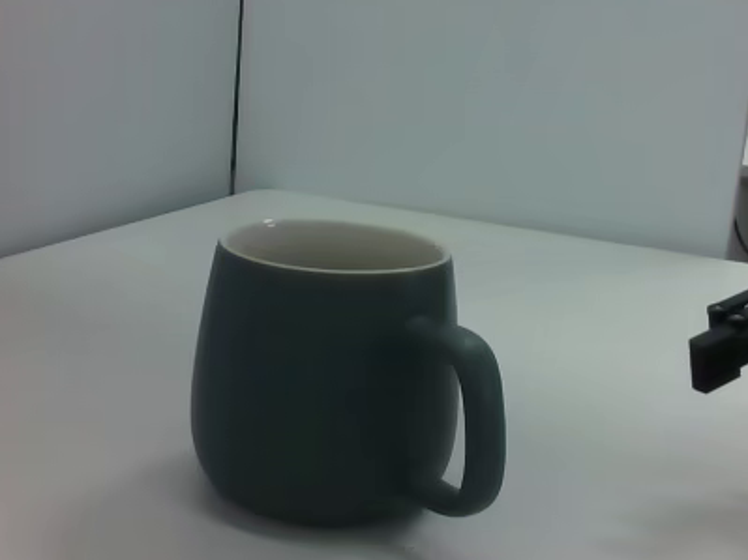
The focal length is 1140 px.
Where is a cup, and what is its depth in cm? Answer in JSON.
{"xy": [334, 356], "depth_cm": 32.4}
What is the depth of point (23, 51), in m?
0.640
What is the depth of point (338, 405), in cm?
32.7
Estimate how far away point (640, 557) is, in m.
0.335
